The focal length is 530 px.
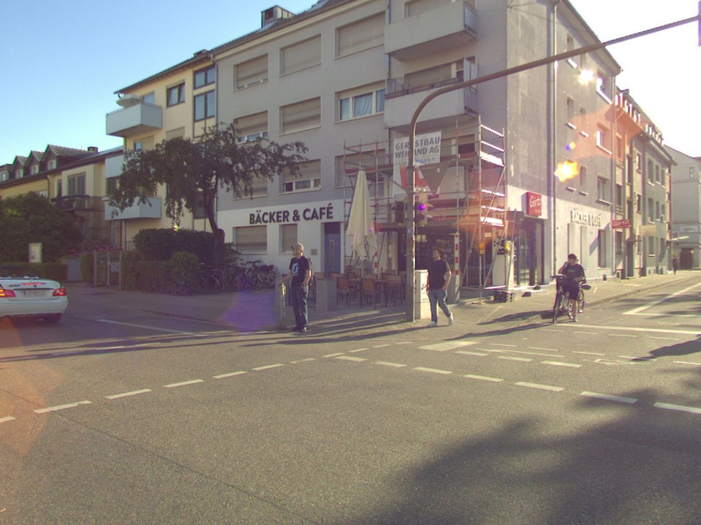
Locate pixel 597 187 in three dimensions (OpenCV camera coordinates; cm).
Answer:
(1285, -385, 2855)

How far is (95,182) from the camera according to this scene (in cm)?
3557

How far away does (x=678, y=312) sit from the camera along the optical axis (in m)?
15.2

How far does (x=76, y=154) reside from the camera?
4312 cm

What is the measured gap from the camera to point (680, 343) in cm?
973

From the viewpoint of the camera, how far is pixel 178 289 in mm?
18330

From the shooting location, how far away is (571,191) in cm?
2482

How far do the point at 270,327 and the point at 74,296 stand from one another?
14.0 feet

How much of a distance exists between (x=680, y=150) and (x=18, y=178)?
81.7 meters

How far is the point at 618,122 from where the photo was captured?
33.5 m

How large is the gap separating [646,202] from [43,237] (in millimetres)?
41365

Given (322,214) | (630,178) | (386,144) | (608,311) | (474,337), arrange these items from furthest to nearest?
(630,178) > (322,214) > (386,144) > (608,311) > (474,337)

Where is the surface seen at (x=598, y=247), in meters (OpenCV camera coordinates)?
(12.80, -0.80, 28.52)

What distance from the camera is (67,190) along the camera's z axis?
37779 millimetres

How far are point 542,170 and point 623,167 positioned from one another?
1624 centimetres

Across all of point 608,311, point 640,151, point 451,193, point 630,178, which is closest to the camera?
point 608,311

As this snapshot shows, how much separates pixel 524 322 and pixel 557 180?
38.6 ft

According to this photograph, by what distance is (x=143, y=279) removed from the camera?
19.7m

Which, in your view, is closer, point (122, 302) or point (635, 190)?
point (122, 302)

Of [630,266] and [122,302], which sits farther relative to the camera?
[630,266]

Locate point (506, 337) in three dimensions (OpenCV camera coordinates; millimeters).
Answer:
(2939, 1387, 10305)

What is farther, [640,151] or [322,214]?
[640,151]

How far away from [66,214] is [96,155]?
7.50m
